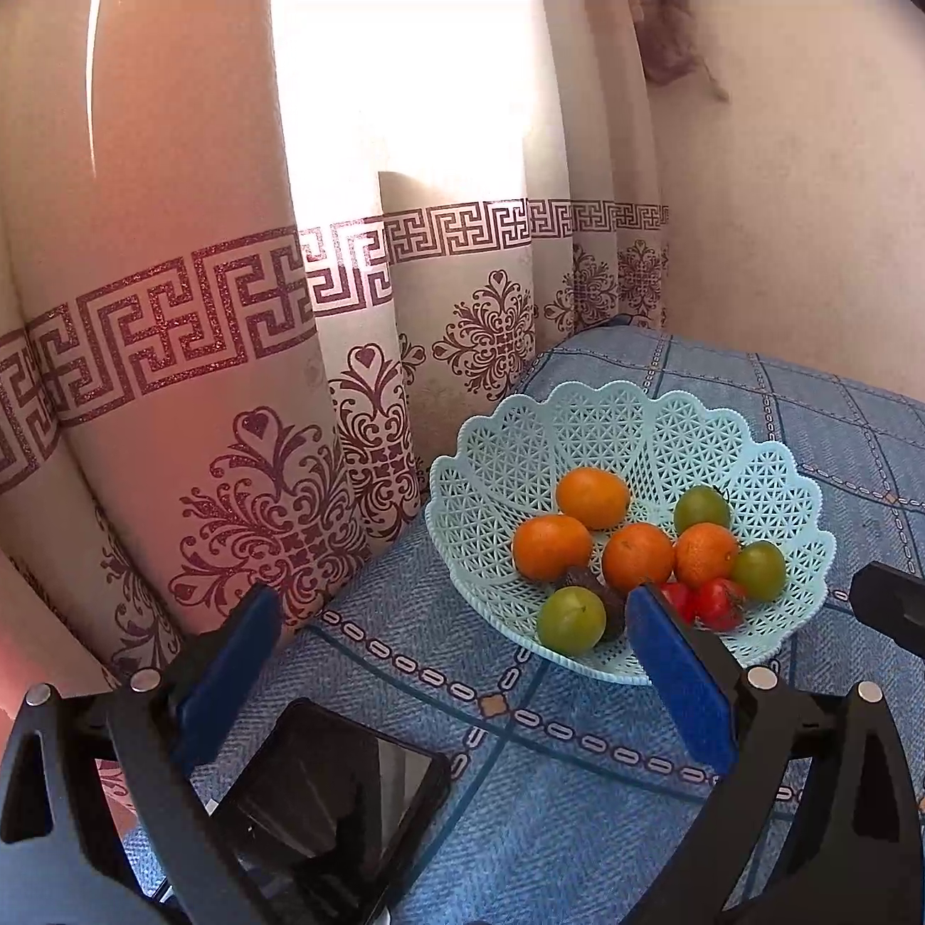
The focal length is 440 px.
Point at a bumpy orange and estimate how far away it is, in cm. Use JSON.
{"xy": [547, 544], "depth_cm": 21.0}
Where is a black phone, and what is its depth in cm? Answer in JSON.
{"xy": [326, 817], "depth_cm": 12.7}
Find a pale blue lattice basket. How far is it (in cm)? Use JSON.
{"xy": [666, 445], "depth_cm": 27.4}
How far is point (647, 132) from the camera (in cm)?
54.9
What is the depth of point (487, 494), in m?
0.252
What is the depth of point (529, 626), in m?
0.184
